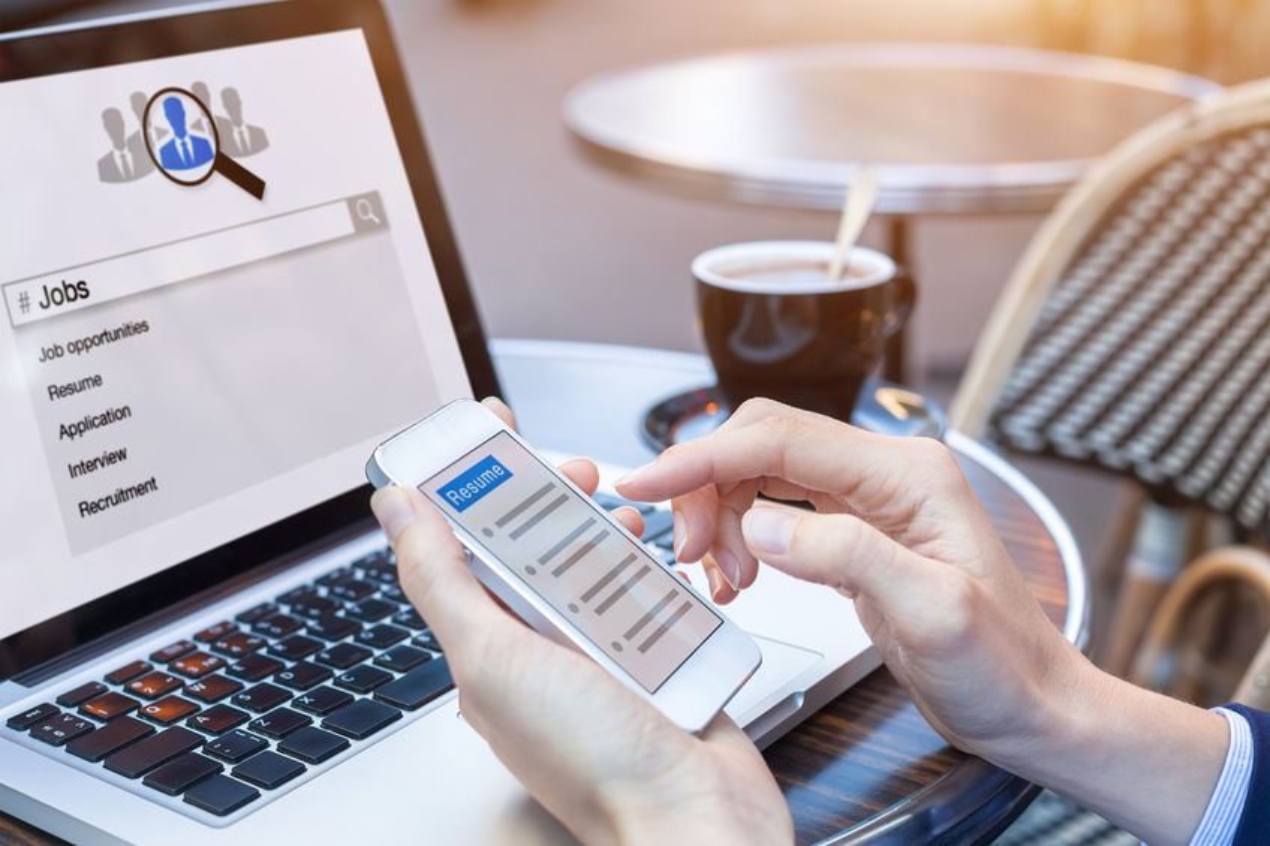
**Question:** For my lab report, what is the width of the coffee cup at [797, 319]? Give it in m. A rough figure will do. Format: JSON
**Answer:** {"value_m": 0.08}

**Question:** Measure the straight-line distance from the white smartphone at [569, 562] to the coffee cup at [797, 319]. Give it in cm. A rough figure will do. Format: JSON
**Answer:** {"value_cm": 23}

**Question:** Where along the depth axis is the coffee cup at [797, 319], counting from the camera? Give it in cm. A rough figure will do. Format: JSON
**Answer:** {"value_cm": 80}

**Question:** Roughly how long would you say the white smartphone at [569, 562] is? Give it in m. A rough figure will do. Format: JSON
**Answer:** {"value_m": 0.13}

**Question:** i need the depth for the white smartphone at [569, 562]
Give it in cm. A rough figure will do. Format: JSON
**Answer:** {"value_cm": 61}

